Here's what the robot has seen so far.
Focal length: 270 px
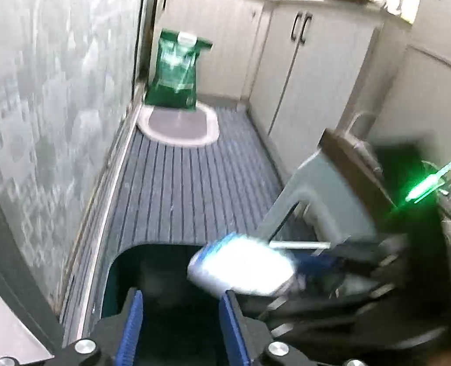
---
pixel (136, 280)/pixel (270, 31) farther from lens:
pixel (270, 31)
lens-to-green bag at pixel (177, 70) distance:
50.4 inches
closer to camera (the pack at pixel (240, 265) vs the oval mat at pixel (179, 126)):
the pack
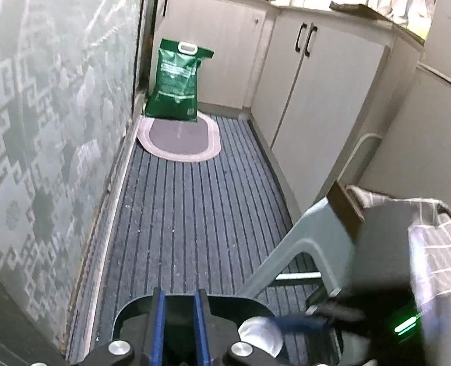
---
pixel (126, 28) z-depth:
23.6 inches
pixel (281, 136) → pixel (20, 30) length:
41.3 inches
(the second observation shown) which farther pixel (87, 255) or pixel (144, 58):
pixel (144, 58)
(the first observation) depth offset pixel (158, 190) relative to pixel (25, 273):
24.3 inches
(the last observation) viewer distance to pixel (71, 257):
15.4 inches
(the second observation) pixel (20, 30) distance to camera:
6.0 inches
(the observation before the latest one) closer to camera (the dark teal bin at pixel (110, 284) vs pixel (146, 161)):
the dark teal bin at pixel (110, 284)
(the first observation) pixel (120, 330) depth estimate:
3.1 inches
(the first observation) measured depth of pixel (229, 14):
48.3 inches
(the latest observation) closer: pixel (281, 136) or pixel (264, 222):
pixel (264, 222)
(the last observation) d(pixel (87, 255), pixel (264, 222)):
23.5 inches
